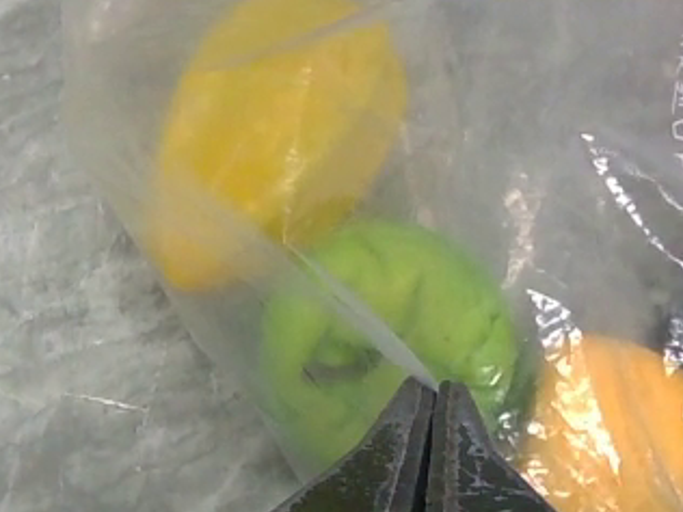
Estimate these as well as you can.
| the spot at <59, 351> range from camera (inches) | 10 |
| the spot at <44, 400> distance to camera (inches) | 9 |
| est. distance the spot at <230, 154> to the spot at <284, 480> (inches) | 4 |
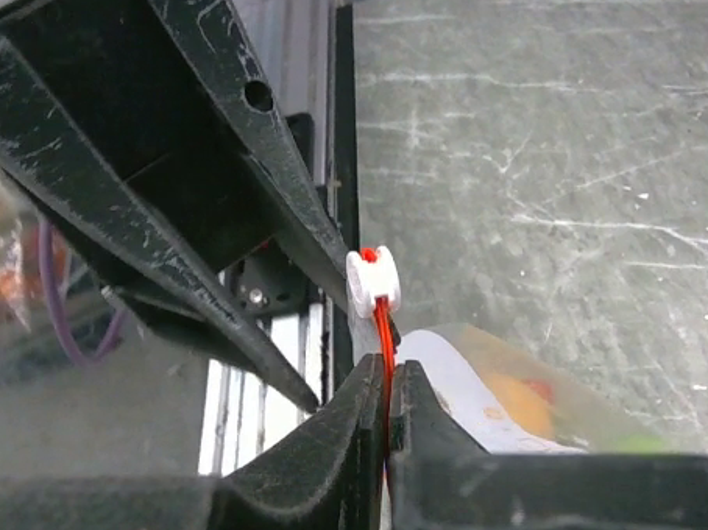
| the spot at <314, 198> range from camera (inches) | 7 |
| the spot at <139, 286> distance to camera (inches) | 8 |
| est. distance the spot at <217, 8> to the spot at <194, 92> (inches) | 1 |
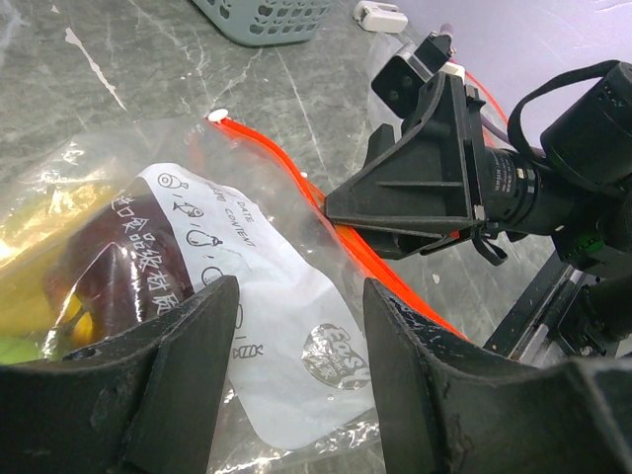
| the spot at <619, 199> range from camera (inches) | 10 |
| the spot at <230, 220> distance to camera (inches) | 7 |
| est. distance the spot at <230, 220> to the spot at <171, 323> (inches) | 3 |
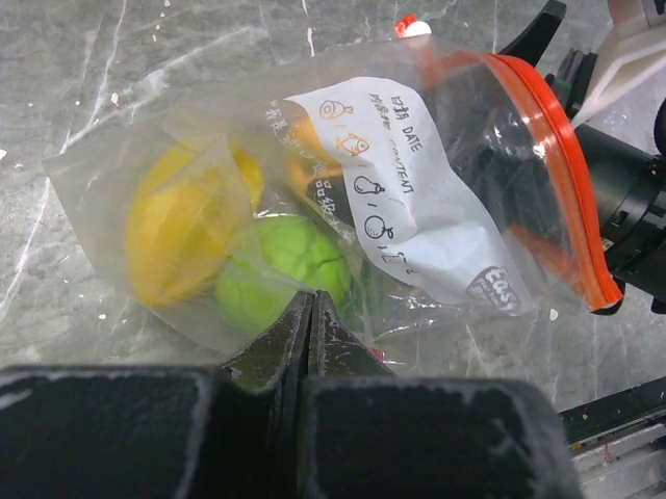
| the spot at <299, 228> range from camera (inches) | 8 |
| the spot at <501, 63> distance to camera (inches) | 6 |
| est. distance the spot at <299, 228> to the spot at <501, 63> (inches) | 4 |
